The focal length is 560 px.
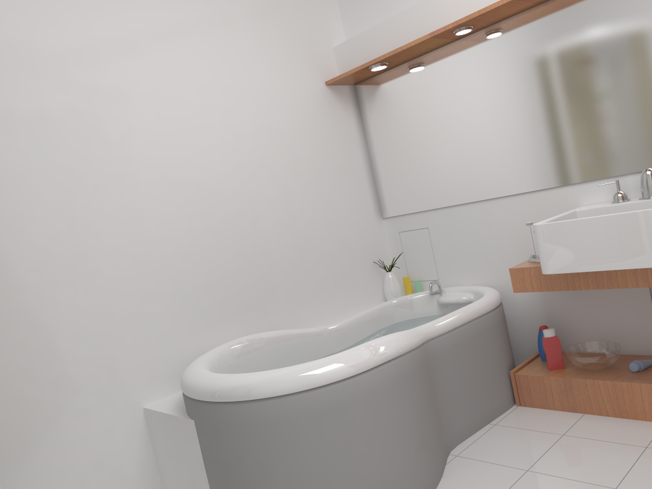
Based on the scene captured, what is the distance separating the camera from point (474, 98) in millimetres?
3080

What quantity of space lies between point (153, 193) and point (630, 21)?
228 cm

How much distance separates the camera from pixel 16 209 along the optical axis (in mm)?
2249

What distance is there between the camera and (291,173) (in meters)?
3.23

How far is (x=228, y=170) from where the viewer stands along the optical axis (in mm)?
2945

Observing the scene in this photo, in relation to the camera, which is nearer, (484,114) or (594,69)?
(594,69)

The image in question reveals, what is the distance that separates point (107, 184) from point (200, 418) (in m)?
1.12

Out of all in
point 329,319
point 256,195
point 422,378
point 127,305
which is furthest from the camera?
point 329,319

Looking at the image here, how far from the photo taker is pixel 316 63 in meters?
3.46

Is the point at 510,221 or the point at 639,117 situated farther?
the point at 510,221

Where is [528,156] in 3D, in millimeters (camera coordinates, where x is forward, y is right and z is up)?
(2927, 1051, 454)

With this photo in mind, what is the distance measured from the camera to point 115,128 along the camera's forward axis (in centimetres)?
256

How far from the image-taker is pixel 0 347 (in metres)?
2.16

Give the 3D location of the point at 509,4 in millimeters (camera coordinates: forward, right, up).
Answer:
(2631, 856, 1117)

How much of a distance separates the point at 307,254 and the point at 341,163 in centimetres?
65

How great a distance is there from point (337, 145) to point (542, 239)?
1.52 metres

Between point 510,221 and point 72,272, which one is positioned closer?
point 72,272

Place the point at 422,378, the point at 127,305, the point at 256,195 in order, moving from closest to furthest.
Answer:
the point at 422,378 → the point at 127,305 → the point at 256,195

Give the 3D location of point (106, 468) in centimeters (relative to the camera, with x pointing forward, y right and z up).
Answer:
(238, -93, -95)

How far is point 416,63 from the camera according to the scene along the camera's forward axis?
3.30 m

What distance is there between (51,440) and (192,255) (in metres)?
0.99

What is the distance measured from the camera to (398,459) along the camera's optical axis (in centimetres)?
208

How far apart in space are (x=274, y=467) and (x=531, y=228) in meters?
1.85
